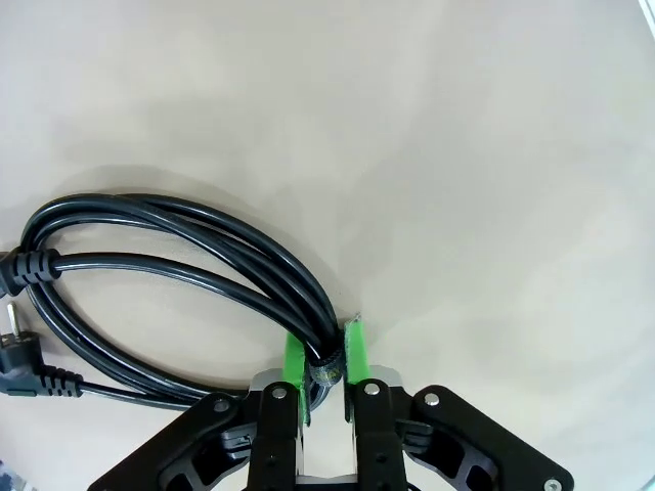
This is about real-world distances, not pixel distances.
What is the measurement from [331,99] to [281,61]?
2.1 cm

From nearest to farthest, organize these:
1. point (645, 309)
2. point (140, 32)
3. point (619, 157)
point (140, 32) < point (619, 157) < point (645, 309)

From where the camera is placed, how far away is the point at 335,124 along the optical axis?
12.2 centimetres

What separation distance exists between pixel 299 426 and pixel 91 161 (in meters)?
0.121

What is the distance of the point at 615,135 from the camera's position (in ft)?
0.408

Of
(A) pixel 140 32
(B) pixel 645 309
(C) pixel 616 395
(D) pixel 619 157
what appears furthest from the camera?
(C) pixel 616 395

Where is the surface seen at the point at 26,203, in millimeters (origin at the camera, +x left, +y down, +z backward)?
(134, -22, -125)

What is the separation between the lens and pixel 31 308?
0.148 m

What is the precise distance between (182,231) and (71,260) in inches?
1.89

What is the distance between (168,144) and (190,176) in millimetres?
15

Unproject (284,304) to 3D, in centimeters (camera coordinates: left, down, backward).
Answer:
(1.6, 1.9, -13.6)

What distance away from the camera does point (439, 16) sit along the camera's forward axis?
0.107m

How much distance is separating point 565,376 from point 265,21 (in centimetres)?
23.6

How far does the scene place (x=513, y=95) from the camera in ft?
0.389

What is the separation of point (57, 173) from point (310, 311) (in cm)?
11.9

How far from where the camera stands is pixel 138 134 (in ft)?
0.391

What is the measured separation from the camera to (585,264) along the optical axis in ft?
0.493

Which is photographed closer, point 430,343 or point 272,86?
point 272,86

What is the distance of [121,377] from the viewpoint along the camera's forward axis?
158mm

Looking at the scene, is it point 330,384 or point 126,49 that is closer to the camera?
point 126,49

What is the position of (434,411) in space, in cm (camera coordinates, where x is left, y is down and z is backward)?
(-3.1, 4.6, -9.7)

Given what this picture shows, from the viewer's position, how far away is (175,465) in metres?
0.079

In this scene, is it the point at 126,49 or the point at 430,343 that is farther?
the point at 430,343
